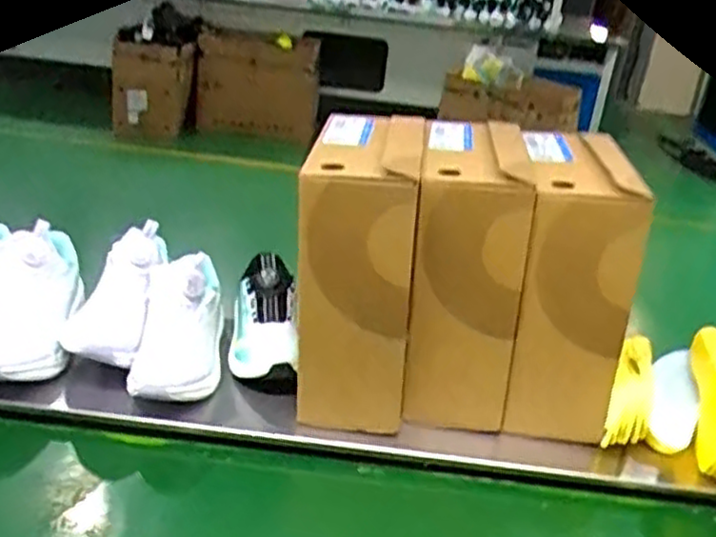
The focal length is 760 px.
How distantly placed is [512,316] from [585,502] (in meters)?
0.224

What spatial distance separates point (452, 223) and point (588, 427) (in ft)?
0.953

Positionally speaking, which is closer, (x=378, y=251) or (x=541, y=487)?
(x=378, y=251)

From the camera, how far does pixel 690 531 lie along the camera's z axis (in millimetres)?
821

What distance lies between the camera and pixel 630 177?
772mm

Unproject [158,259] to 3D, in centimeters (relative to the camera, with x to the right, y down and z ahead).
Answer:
(-23.9, -1.1, 91.4)

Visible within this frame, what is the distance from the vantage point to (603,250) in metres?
0.780

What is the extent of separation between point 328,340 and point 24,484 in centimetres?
33.4

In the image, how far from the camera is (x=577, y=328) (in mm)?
825

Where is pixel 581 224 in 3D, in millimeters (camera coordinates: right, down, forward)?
(226, -45, 772)

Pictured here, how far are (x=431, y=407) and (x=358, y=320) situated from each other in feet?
0.459

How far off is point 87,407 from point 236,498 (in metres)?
0.197

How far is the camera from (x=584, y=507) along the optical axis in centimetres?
83.3

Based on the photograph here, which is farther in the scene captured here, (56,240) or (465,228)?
(56,240)

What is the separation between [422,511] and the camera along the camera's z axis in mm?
795

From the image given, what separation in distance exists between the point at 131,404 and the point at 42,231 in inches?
9.13

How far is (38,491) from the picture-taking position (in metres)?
0.749

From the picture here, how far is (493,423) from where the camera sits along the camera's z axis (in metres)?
0.871

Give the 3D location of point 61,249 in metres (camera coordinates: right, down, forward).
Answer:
(-0.350, -0.022, 0.899)

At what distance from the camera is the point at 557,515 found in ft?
2.669
